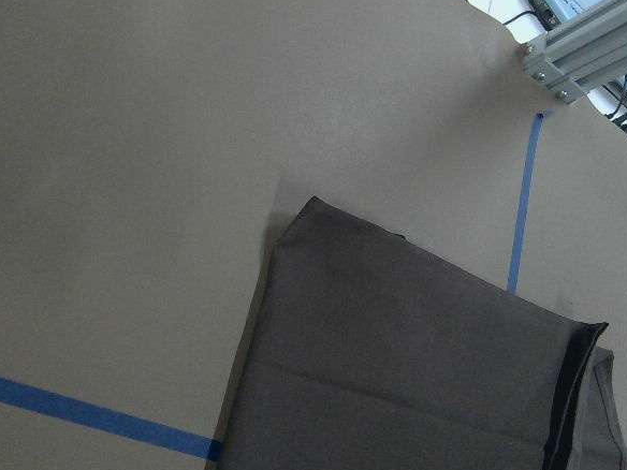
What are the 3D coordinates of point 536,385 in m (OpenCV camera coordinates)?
(0.173, 0.117, 0.390)

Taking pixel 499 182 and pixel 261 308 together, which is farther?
pixel 499 182

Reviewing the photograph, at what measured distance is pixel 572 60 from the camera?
1.420 feet

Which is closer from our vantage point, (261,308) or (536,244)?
(261,308)

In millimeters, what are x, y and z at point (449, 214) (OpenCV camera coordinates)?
(103, -16, 382)

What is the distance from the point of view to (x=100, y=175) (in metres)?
0.263

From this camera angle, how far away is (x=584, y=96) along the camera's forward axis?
50.3 cm

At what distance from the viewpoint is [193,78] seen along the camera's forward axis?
30.1 centimetres

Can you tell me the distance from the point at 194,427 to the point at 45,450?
70 mm

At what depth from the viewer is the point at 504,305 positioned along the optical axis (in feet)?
1.283

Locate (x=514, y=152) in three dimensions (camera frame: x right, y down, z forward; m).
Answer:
(0.174, -0.071, 0.434)

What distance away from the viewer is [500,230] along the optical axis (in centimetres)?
40.6

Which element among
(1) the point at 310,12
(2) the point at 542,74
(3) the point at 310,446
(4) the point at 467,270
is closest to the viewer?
(3) the point at 310,446

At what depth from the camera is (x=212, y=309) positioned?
0.279 meters

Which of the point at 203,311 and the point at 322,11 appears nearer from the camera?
the point at 203,311

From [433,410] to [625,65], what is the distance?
0.330 meters

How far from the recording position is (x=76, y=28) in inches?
10.72

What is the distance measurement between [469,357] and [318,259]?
0.460ft

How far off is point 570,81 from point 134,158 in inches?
15.14

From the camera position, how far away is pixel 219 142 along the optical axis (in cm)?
30.1

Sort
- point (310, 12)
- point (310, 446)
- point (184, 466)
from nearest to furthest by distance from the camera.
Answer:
point (184, 466), point (310, 446), point (310, 12)

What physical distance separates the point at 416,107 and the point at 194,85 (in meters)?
0.174

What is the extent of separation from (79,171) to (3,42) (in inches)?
2.98
